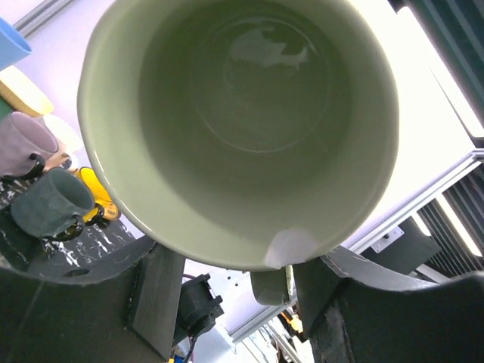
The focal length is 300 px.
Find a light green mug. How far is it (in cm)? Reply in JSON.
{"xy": [247, 113], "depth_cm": 13.5}
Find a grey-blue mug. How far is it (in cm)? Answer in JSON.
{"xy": [49, 212], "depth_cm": 44.4}
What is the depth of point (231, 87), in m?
0.13
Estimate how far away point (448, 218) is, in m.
3.65
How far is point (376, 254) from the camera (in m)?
0.99
